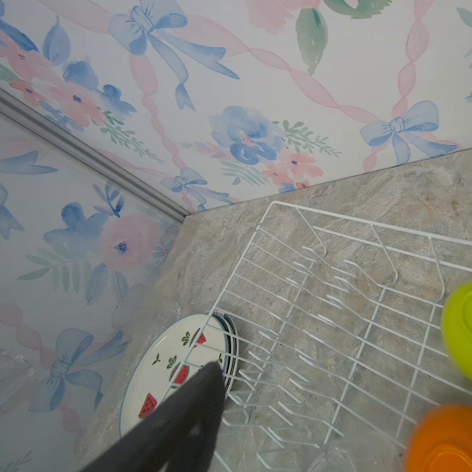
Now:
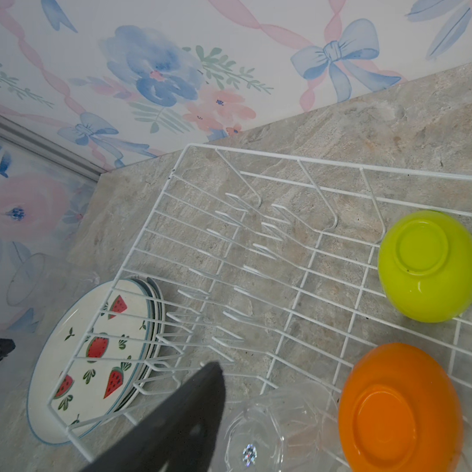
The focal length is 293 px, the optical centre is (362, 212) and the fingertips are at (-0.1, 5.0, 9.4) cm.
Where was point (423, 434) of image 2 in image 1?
out of view
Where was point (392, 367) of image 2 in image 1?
[458, 429]
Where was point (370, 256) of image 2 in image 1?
[432, 314]
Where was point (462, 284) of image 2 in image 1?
out of view
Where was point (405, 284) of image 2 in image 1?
[471, 350]
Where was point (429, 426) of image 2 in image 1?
out of view
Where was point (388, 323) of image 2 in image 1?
[450, 384]
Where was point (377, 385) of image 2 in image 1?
[446, 445]
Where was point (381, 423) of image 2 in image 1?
out of view
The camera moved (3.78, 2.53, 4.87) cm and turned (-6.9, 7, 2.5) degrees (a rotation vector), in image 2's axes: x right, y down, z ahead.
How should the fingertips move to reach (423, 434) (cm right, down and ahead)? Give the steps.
In image 1: out of view, so can't triangulate
Estimated depth: about 22.5 cm
Right of the camera: about 4.8 cm
Down from the camera: about 16.1 cm
Offset = (right, down, depth) - fingertips = (4.8, 16.1, 22.5) - (-0.1, 5.0, 9.4) = (4.9, 11.1, 13.1) cm
Between the fingers? no
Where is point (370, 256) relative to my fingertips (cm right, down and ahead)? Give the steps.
In image 1: (432, 314)
Lens distortion: small
Corrected for the turn = (432, 314) rotated by (6.9, -7, -2.5) degrees = (397, 272)
Shift in x = 397 - 370 = 27 px
Pixels from centre = 397 - 362 = 35 px
Depth = (focal length * move right - pixels from centre * move ahead) / shift = (293 * 3.78 - 35 * 4.87) / 27 = (1107.54 - 170.45) / 27 = 937.09 / 27 = 34.7 cm
Right of the camera: about 1.0 cm
Down from the camera: about 4.9 cm
Offset = (right, down, depth) - fingertips = (1.0, 4.9, 34.7) - (-0.1, 5.0, 9.4) = (1.1, -0.1, 25.3) cm
Between the fingers? no
